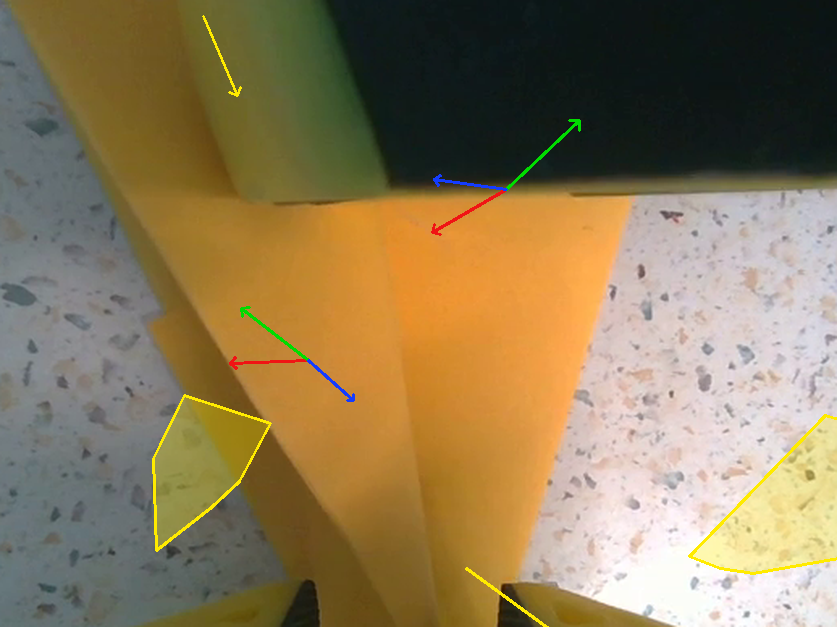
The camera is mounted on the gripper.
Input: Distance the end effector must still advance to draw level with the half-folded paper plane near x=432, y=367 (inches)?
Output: 1.0
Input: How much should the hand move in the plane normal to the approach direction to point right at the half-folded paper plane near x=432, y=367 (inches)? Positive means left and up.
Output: -0.1, +1.1
